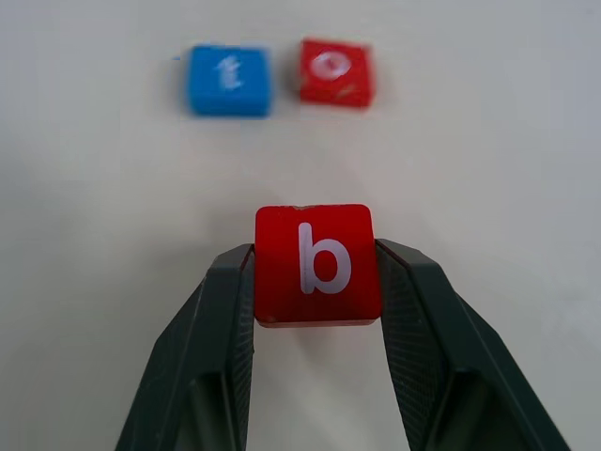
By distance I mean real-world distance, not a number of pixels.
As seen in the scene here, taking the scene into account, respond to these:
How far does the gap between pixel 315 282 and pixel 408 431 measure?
0.038 metres

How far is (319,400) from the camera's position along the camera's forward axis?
0.107m

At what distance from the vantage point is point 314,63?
6.39 inches

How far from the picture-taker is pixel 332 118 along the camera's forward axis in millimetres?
167

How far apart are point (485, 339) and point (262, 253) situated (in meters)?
0.055

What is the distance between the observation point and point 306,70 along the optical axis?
0.160 m

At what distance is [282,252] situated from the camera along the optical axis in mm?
97

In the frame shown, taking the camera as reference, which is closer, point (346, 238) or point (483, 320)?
point (483, 320)

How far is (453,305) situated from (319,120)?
11.8cm

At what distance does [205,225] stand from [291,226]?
4.9 cm

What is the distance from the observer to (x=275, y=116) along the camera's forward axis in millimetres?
164

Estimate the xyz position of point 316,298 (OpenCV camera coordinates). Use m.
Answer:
(0.005, 0.018, 0.093)

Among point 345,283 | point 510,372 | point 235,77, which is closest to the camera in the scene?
point 510,372

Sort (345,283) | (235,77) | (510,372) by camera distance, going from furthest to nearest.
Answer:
(235,77) → (345,283) → (510,372)

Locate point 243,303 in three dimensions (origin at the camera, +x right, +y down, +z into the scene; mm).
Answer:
(-10, 15, 72)

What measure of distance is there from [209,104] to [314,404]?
11.7 centimetres

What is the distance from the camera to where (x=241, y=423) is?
0.069m

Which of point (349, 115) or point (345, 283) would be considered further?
point (349, 115)

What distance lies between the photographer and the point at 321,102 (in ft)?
0.553

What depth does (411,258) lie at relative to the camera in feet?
0.269

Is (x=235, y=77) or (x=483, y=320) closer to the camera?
(x=483, y=320)

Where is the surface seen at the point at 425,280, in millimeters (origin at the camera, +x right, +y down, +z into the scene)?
(25, 11, 72)
